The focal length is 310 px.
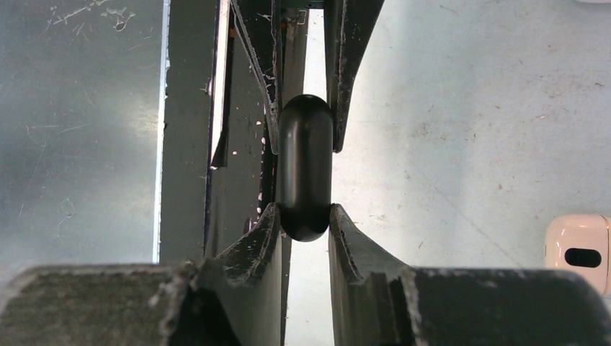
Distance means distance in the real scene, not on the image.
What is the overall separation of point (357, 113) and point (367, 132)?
19 mm

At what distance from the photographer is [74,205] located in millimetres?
381

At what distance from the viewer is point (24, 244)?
415mm

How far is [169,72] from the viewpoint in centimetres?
32.4

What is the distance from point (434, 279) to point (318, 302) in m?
0.28

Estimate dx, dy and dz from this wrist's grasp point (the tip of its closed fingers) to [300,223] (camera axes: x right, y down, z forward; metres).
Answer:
(-0.002, 0.004, -0.016)

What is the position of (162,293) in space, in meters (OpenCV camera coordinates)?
(-0.016, 0.013, 0.034)

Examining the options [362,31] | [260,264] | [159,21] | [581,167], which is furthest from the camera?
[159,21]

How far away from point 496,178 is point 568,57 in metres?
0.10

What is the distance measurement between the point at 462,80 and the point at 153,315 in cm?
26.4

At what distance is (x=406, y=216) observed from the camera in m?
0.26

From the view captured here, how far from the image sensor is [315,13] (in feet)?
0.90

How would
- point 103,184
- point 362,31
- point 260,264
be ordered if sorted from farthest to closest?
point 103,184 → point 362,31 → point 260,264

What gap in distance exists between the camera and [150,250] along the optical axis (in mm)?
345

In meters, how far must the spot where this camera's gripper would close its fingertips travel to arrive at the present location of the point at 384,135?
0.14

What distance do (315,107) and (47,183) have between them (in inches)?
16.92

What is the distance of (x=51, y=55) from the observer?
1.252 ft

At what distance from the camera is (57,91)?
38.1 centimetres

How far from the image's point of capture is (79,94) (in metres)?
0.37

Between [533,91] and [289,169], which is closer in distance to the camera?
[289,169]

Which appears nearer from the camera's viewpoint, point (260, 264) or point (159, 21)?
point (260, 264)

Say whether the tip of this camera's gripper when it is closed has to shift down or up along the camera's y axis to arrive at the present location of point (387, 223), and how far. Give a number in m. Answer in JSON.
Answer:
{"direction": "down", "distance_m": 0.025}

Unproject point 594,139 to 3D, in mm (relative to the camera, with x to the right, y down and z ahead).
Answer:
(201, -24, 216)

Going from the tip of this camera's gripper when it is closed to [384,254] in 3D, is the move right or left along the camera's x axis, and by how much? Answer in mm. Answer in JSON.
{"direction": "right", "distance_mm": 22}

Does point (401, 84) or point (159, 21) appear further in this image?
point (159, 21)

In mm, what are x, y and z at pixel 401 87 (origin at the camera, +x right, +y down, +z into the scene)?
(77, -71, 255)

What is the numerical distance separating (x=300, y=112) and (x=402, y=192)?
156 mm
